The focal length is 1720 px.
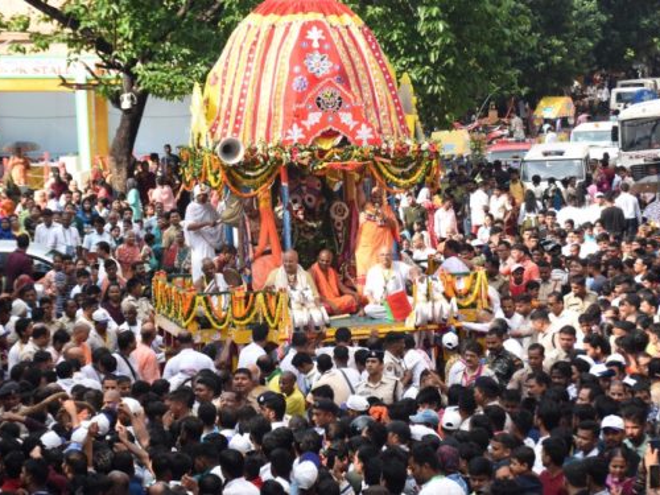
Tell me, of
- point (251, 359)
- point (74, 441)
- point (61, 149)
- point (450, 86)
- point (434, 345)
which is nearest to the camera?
point (74, 441)

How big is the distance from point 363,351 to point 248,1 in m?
13.2

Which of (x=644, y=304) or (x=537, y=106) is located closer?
(x=644, y=304)

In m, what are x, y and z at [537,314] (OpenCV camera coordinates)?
(1.96, 0.64, 16.25)

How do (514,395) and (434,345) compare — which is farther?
(434,345)

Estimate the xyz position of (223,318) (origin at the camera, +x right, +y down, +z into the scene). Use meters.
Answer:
(-1.11, 0.74, 17.85)

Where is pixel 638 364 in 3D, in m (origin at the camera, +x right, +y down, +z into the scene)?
(2.43, 0.93, 13.57)

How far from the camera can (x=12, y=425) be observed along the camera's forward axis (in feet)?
38.5

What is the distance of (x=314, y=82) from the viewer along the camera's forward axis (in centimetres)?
1900

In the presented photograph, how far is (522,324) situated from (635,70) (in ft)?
144

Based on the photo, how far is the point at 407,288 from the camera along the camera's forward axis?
61.1ft

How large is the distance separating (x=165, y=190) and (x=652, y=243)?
30.2 feet

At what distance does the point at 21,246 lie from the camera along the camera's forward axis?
20.5 meters

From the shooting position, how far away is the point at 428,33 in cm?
2748

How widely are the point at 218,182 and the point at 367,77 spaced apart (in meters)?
2.10

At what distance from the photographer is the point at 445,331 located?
18.0 metres

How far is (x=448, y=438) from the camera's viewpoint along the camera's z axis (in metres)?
11.2

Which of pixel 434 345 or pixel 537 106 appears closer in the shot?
pixel 434 345

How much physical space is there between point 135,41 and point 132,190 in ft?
7.85

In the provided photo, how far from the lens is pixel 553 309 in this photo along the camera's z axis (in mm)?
16576

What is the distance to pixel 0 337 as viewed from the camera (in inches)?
636

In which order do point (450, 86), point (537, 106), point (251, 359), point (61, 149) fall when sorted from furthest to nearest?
point (537, 106) > point (61, 149) > point (450, 86) > point (251, 359)

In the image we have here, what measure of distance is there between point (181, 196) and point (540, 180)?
6.47 meters
